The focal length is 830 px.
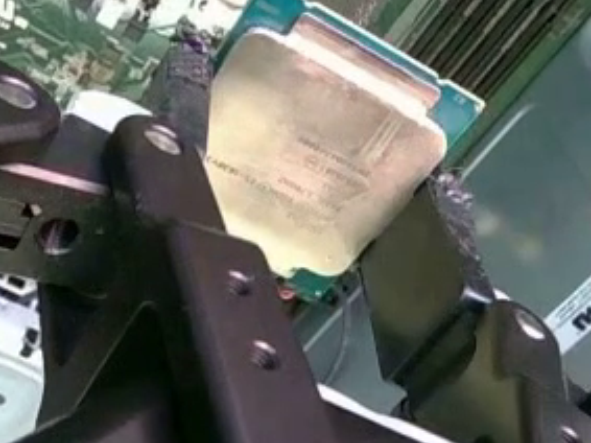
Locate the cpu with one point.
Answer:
(318, 143)

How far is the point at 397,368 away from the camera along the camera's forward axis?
0.445 ft

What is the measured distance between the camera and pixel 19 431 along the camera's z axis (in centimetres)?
30.7

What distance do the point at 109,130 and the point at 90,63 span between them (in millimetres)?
208

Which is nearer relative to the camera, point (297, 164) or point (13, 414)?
point (297, 164)

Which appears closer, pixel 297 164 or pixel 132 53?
pixel 297 164

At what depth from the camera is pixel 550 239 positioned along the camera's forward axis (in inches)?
10.59

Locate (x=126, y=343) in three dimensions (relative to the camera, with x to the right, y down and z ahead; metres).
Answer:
(-0.018, 0.013, 0.089)

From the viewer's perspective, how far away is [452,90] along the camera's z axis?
145 millimetres

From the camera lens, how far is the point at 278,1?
0.134 m

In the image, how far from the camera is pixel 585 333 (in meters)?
0.235

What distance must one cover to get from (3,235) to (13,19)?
0.739 feet

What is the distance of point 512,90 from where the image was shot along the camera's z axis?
0.320 m

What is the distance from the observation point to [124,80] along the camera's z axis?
1.035ft

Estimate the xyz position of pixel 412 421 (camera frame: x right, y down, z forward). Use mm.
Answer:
(17, 30, 125)

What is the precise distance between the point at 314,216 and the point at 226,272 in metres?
0.068

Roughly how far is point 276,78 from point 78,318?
54 millimetres
